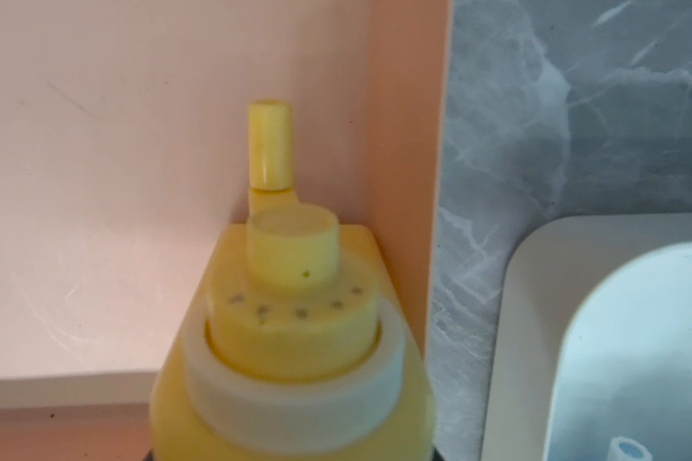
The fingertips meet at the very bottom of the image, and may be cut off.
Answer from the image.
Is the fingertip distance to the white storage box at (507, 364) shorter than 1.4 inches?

no

